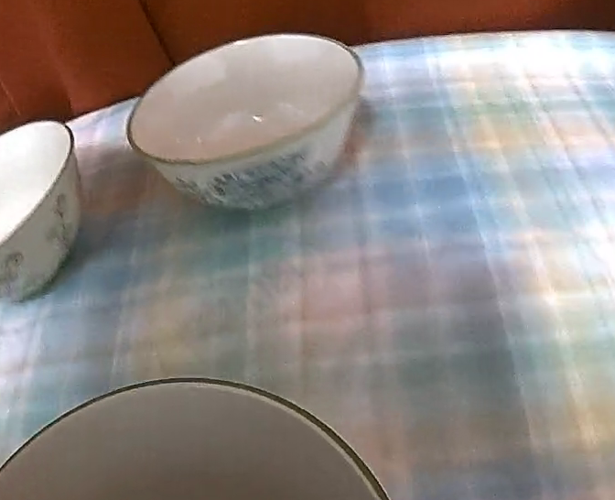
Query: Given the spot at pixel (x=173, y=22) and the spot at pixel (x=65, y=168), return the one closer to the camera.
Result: It looks like the spot at pixel (x=65, y=168) is nearer.
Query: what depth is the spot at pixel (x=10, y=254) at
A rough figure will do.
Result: I'd say 0.26m.
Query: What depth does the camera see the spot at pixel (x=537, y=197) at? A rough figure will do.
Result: 0.30m, roughly.
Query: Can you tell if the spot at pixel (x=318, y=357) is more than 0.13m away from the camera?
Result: yes
